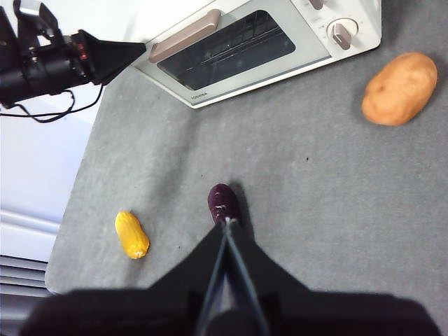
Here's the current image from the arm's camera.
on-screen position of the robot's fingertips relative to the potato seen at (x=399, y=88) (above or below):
below
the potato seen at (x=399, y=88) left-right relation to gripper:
right
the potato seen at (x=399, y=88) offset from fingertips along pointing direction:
24.4cm
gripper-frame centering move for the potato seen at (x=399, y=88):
right 18.9cm / up 2.6cm
